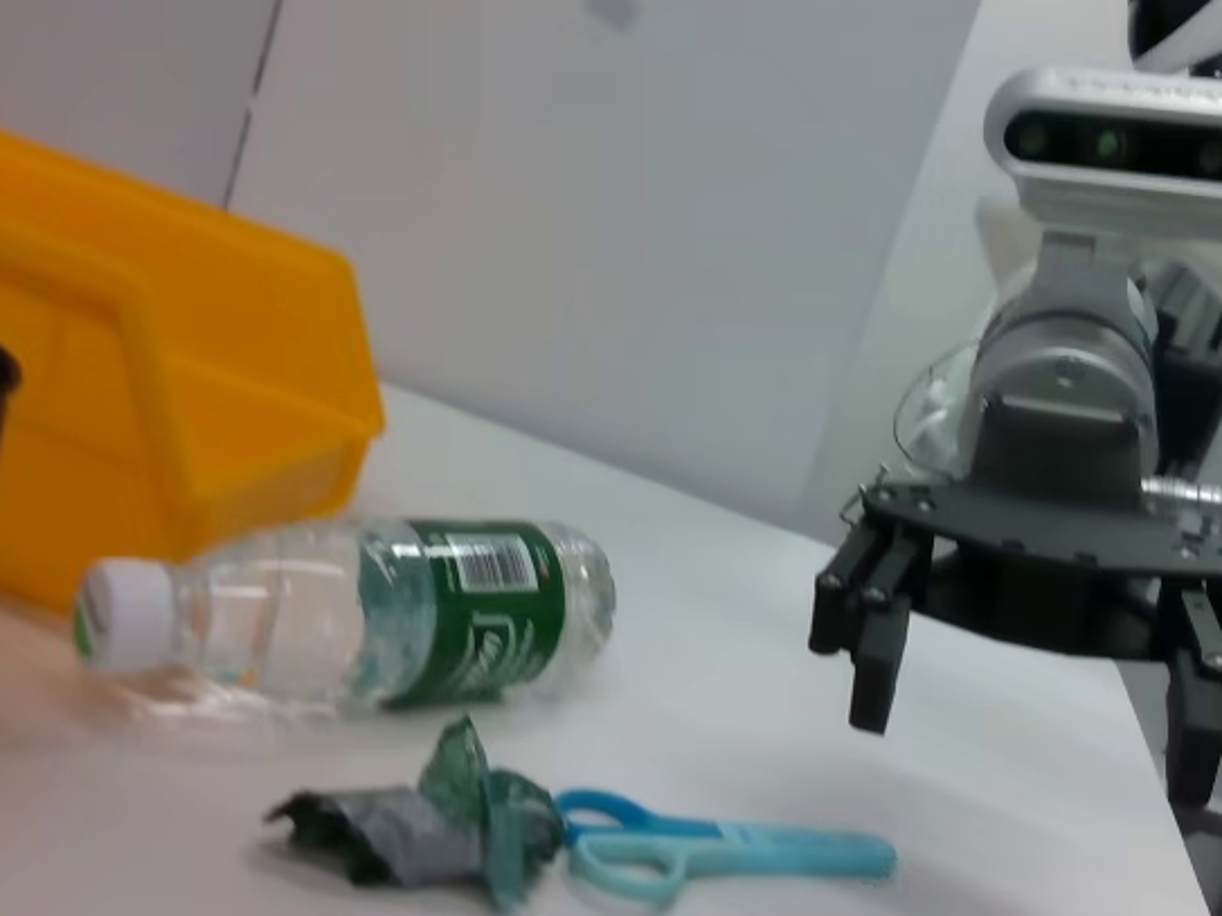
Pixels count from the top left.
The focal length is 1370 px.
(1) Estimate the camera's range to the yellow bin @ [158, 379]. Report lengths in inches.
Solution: 16.2 in
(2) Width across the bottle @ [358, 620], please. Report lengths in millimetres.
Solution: 61 mm
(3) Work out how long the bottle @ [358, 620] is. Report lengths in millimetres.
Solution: 179 mm
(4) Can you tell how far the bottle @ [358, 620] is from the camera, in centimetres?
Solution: 41.6 cm
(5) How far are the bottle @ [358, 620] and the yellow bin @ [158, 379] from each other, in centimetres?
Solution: 9.3 cm
